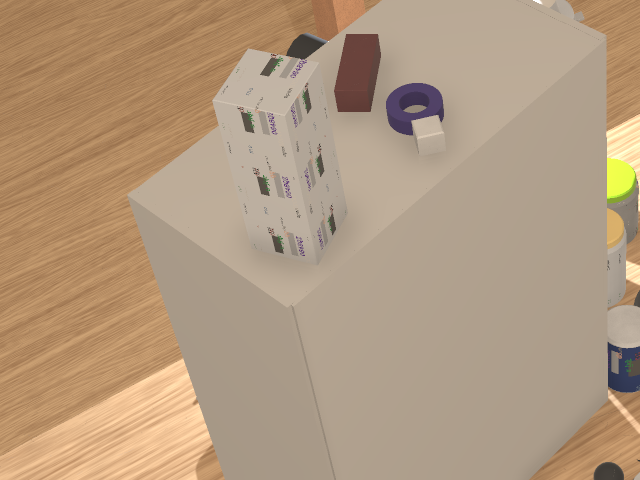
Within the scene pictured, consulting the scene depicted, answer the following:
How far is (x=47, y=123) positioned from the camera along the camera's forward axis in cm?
385.0

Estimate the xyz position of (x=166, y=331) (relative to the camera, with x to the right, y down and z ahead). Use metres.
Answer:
(-0.340, 0.203, 3.323)

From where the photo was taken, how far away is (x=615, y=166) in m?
2.21

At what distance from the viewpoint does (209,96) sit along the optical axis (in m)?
3.83

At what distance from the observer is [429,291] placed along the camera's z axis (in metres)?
1.58

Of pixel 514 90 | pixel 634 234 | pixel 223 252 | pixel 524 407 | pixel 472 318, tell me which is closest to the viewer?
pixel 223 252

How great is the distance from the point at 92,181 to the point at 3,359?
0.55 meters

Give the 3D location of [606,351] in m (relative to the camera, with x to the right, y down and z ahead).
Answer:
(0.380, 0.148, 1.991)

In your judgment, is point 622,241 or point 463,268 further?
point 622,241

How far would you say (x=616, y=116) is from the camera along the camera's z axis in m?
3.57

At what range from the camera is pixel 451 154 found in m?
1.51

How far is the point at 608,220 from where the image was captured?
6.906 feet

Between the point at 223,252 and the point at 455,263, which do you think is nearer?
the point at 223,252

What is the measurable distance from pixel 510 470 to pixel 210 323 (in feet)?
1.80

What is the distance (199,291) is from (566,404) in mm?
636

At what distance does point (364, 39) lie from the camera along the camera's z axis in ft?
5.26

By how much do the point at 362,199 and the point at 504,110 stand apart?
0.602ft
